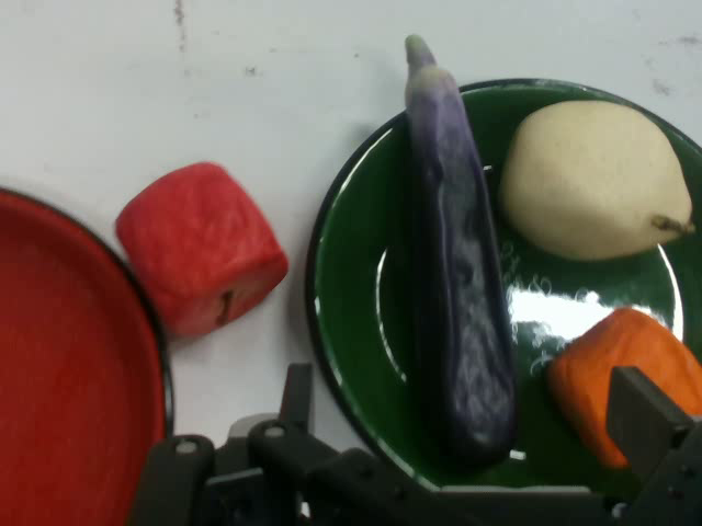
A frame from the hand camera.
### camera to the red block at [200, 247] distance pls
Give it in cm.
28 cm

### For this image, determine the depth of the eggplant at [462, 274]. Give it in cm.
28 cm

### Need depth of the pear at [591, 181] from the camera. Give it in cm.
29 cm

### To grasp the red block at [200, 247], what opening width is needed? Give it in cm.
6 cm

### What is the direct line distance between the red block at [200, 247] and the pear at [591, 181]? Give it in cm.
17 cm

